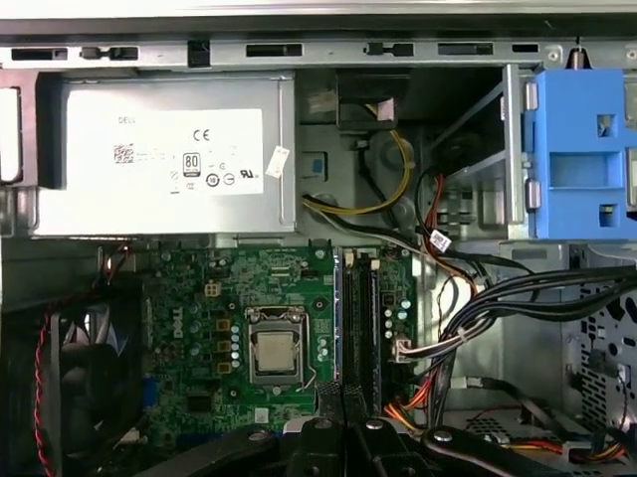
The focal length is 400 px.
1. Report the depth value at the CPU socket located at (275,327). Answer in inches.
Around 13.1 inches.
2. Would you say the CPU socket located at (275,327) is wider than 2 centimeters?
yes
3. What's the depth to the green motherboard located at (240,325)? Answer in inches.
It's about 13.2 inches away.
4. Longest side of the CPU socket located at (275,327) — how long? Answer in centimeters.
I'd put the CPU socket located at (275,327) at 6.6 centimeters.
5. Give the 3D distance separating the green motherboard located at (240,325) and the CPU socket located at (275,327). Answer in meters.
They're about 0.031 meters apart.
